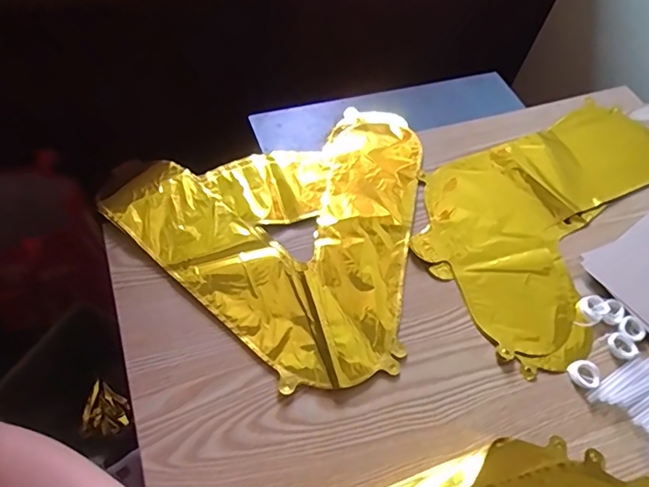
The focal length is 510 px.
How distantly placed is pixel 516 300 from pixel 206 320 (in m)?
0.33

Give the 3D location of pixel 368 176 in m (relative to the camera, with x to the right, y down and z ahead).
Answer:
(0.054, -0.083, 0.639)

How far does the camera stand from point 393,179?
64.1cm

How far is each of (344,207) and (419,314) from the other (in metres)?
0.15

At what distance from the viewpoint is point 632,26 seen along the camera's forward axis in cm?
92.9

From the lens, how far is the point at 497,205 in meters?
0.64

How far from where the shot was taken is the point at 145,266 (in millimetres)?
531

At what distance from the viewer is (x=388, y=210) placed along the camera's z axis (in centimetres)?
61.0

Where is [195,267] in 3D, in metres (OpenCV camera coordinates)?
(-0.137, 0.025, 0.535)

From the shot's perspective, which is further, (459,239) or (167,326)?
(459,239)

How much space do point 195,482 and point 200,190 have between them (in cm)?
31.4

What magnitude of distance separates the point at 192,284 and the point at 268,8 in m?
0.74

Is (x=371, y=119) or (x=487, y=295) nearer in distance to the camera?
(x=487, y=295)

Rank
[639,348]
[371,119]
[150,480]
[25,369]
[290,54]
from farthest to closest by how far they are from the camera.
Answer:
[290,54], [25,369], [371,119], [639,348], [150,480]

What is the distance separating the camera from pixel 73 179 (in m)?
1.01

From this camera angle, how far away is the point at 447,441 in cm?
47.6

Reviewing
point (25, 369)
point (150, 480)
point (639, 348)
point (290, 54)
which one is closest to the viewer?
point (150, 480)

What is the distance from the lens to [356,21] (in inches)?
44.95

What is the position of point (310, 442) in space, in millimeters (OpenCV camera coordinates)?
(-13, 178, 458)

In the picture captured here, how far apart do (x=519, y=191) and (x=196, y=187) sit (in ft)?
1.31

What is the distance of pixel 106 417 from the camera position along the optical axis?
41.87 inches

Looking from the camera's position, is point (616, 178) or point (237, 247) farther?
point (616, 178)
